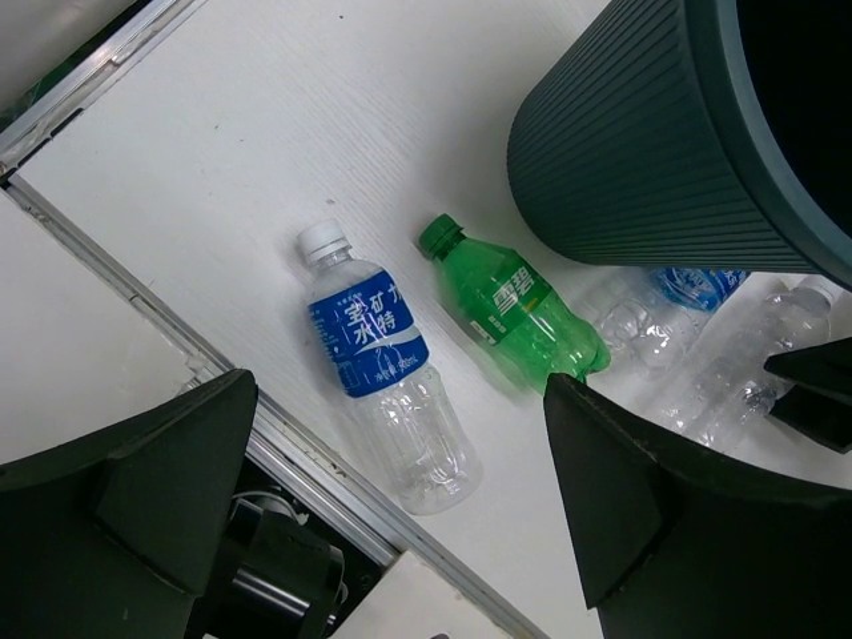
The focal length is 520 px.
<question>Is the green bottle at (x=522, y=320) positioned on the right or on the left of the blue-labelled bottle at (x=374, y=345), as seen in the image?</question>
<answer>right</answer>
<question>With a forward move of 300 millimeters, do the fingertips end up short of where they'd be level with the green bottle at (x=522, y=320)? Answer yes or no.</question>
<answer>no</answer>
